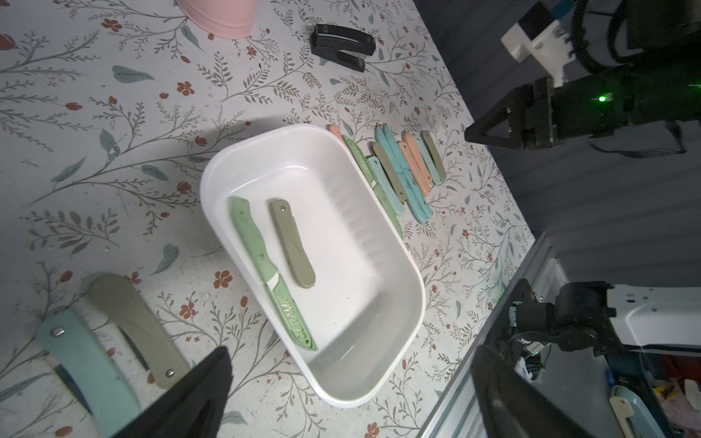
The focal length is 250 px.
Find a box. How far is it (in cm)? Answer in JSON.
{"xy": [360, 265], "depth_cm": 32.8}
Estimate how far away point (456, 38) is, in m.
0.656
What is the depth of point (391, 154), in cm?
42.1
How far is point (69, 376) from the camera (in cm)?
17.3
